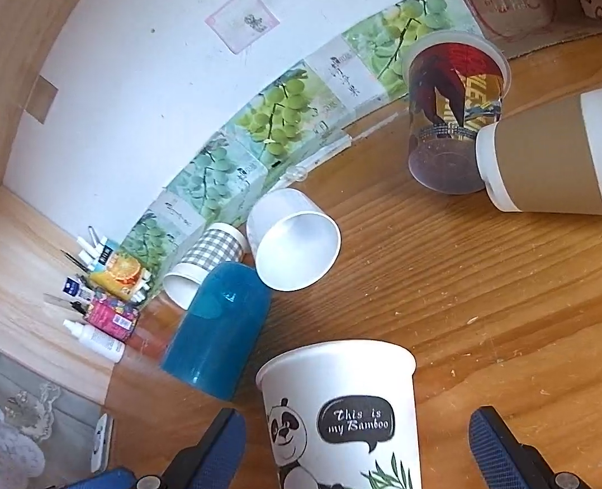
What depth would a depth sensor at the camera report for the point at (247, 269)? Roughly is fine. 267 mm
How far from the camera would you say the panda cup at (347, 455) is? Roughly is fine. 101 mm
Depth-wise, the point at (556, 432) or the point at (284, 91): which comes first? The point at (556, 432)
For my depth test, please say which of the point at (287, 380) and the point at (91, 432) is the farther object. The point at (91, 432)
